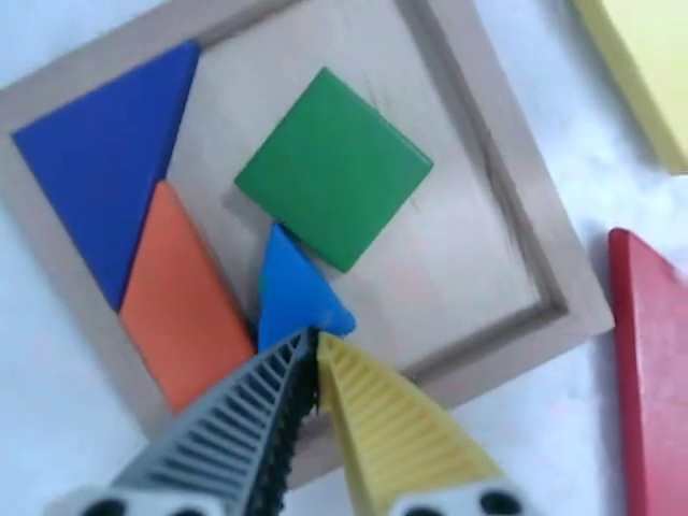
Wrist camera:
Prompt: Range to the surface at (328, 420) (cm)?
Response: 13.0 cm.

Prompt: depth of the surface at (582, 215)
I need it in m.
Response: 0.132 m.

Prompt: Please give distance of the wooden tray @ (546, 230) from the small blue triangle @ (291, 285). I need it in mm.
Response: 66 mm.

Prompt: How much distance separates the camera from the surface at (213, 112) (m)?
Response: 0.124 m.

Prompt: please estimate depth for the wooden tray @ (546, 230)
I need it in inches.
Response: 4.9 in.

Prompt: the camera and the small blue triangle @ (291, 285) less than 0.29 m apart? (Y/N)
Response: Y.

